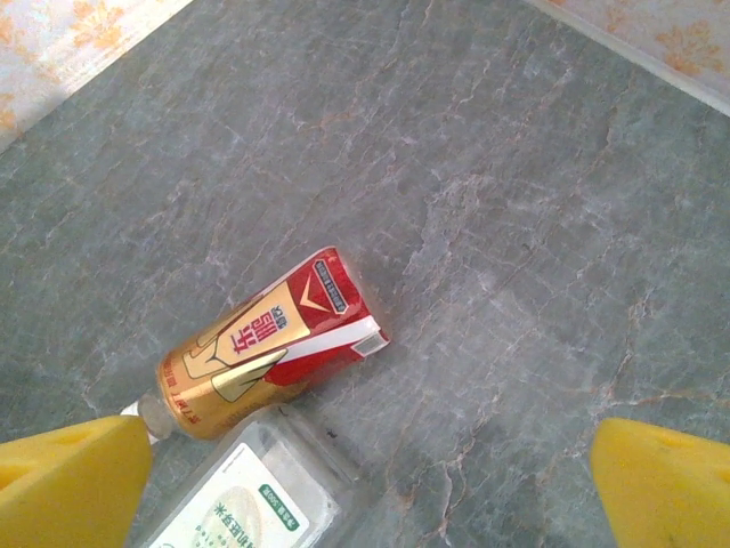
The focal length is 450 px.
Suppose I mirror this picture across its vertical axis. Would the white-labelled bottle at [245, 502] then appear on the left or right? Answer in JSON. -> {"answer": "right"}
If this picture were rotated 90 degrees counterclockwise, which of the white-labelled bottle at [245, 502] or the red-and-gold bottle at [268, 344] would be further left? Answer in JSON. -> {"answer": "the red-and-gold bottle"}
